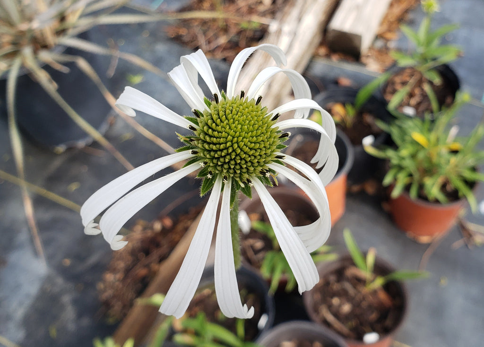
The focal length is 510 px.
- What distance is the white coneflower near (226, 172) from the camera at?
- 15.3 cm
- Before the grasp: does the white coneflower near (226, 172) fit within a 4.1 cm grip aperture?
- Nope
